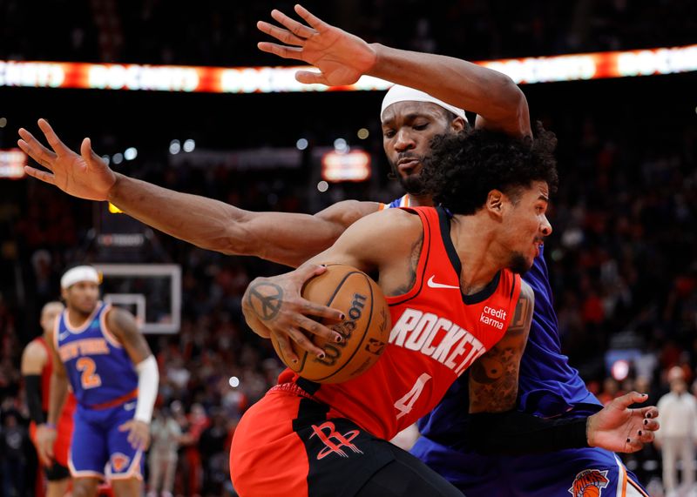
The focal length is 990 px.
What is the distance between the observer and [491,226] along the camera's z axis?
10.8 feet

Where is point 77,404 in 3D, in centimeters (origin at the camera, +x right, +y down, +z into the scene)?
(-209, 120, 764)

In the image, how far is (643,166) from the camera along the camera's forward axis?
818 inches

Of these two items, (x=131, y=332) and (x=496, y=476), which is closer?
(x=496, y=476)

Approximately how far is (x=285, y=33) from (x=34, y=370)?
626 centimetres

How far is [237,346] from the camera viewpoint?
17484 millimetres

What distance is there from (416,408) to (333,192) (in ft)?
60.3

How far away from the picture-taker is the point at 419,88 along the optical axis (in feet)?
10.6

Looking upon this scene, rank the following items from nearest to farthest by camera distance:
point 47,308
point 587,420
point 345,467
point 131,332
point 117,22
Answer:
point 345,467, point 587,420, point 131,332, point 47,308, point 117,22

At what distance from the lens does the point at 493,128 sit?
3.53 meters

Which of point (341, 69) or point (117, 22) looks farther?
point (117, 22)

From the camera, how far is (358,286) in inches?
115

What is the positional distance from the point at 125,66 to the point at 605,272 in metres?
10.1

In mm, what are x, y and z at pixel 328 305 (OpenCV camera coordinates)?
(-60, 168, 2898)

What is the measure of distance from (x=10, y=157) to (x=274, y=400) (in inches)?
784

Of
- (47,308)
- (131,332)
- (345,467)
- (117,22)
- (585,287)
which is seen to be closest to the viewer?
(345,467)

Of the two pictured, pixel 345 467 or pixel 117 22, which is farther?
pixel 117 22

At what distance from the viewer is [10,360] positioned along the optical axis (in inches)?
626

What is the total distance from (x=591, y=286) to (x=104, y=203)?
28.0ft

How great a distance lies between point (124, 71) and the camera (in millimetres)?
19562

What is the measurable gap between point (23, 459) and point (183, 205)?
9765 mm

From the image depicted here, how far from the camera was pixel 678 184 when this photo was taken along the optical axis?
64.1ft

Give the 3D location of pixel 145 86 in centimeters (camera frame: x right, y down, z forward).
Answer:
(-403, -321, 1959)
